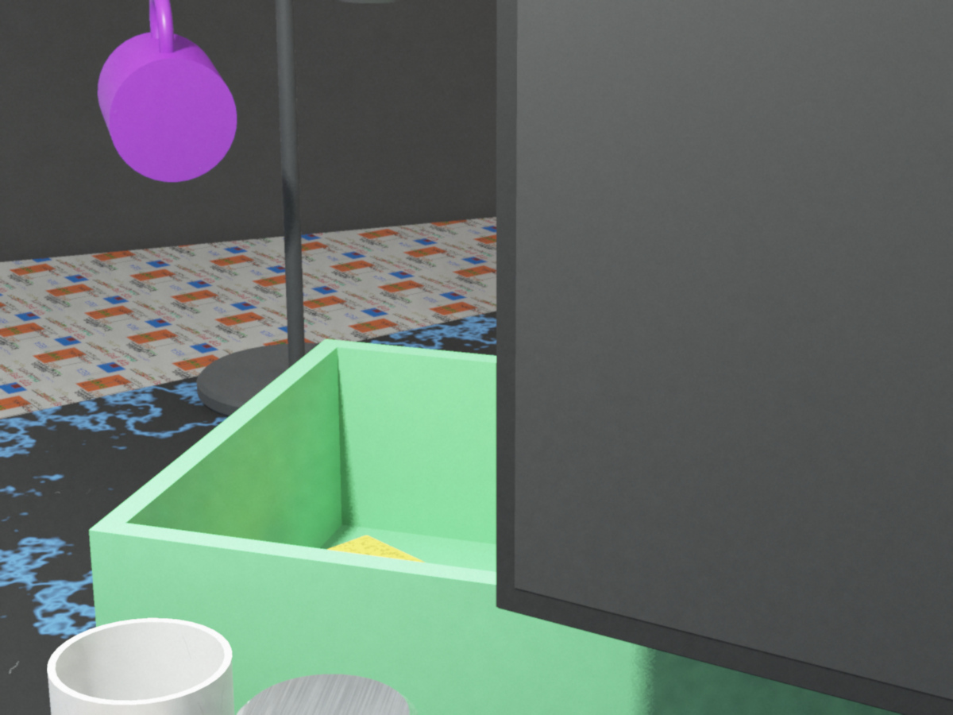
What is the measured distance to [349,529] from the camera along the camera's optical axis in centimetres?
117.9

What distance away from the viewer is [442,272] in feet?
12.764

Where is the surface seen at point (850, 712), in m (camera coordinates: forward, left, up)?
(0.803, -0.158, -0.150)

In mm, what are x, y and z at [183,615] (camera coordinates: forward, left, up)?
(891, 137, -121)

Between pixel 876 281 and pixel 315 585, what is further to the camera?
pixel 315 585

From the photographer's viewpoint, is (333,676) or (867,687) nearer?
(867,687)

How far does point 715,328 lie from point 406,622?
24.4cm

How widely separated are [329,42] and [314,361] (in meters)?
3.019

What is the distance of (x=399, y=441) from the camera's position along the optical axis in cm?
115.6

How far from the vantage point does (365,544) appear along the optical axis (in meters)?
1.068

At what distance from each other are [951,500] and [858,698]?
9.0 centimetres

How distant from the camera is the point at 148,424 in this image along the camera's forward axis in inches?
53.62

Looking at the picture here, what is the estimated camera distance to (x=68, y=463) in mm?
1292

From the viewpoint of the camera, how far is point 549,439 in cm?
73.8

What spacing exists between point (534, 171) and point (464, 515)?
0.481 m

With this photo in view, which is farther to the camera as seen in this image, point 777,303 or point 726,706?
point 726,706

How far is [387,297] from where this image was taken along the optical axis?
12.213 feet
